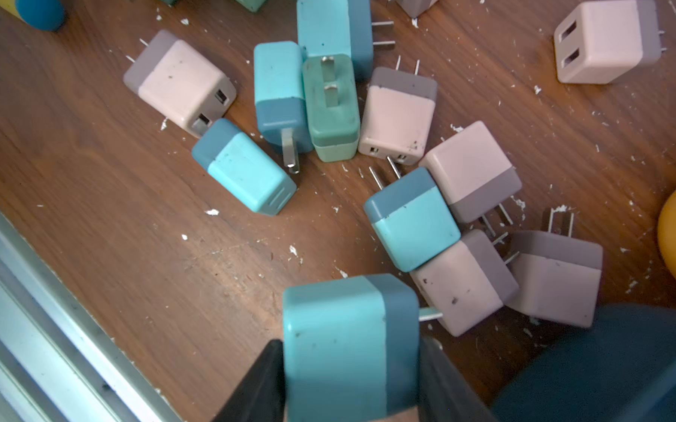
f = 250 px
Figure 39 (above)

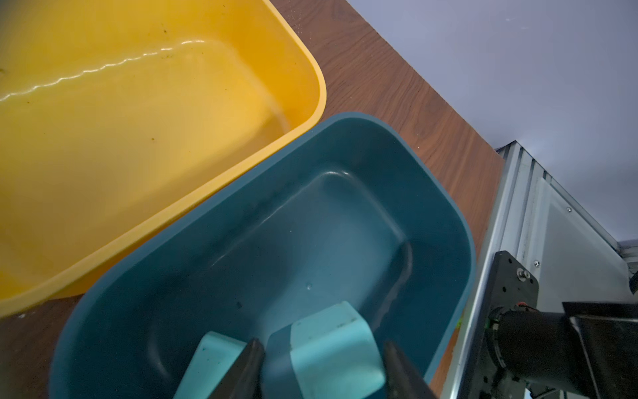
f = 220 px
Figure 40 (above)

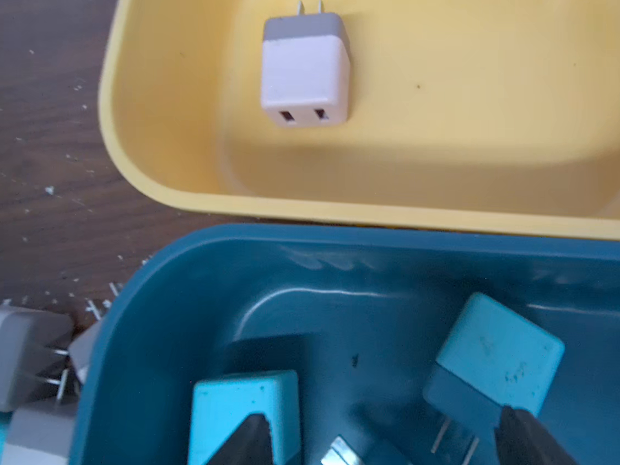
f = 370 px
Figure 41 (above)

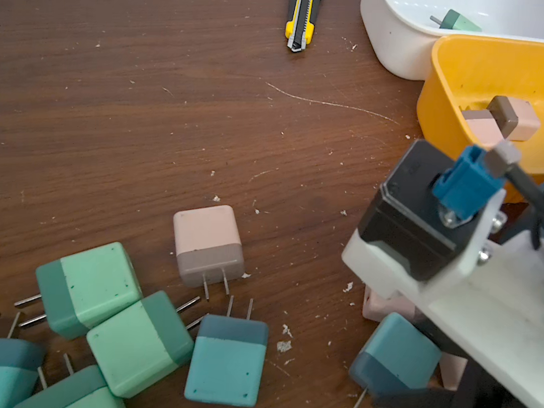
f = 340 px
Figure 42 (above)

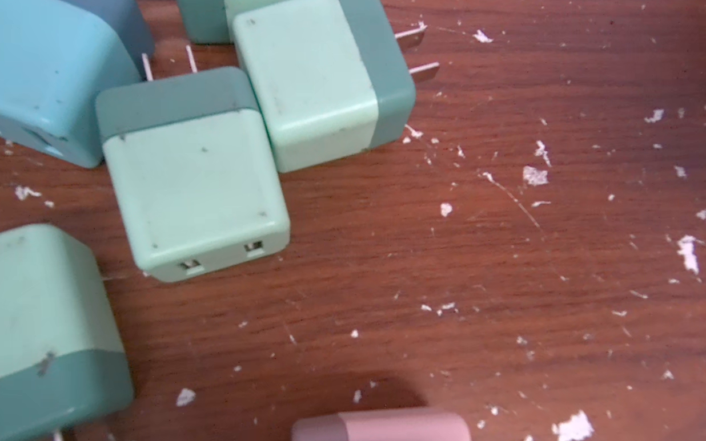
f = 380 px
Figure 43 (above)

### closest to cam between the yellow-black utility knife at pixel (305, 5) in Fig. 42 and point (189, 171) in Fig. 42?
point (189, 171) in Fig. 42

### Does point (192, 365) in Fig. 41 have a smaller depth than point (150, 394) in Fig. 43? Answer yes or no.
no

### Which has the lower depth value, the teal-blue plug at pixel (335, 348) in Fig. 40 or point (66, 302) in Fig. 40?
teal-blue plug at pixel (335, 348) in Fig. 40

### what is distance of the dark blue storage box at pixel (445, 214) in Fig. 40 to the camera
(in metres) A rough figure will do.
0.19

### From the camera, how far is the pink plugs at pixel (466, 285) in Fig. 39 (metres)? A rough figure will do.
0.15

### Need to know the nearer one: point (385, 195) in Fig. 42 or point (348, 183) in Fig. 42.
point (385, 195) in Fig. 42

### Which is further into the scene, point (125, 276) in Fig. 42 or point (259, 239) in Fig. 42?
point (259, 239) in Fig. 42

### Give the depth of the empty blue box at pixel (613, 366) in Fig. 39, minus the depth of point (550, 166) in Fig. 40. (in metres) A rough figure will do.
-0.26

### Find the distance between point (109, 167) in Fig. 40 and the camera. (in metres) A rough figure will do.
0.16

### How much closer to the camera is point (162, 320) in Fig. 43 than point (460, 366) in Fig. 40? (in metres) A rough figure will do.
0.12

